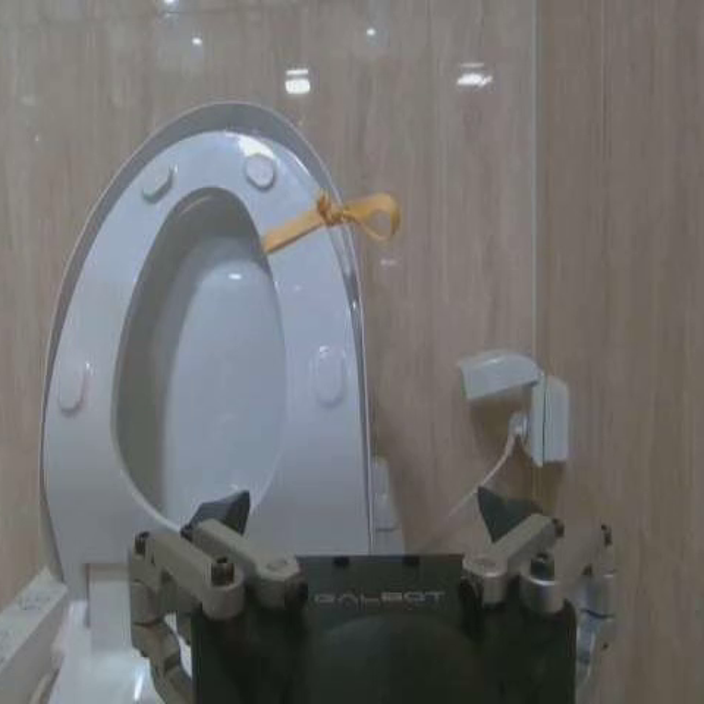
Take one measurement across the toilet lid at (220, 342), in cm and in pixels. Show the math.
True size: about 36.6 cm
Edges: (51, 352), (360, 335)
Apparent size = sqrt((360 - 51)^2 + (352 - 335)^2) = 309 px
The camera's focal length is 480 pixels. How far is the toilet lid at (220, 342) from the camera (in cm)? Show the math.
Distance from the camera = focal length * true size / apparent size = 480 * 36.6 / 309 = 56.9 cm
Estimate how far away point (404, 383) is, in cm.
86.2
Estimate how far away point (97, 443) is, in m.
0.527
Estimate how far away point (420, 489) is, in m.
0.860
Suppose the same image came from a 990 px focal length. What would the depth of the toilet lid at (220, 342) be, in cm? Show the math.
Distance from the camera = focal length * true size / apparent size = 990 * 36.6 / 309 = 117.3 cm
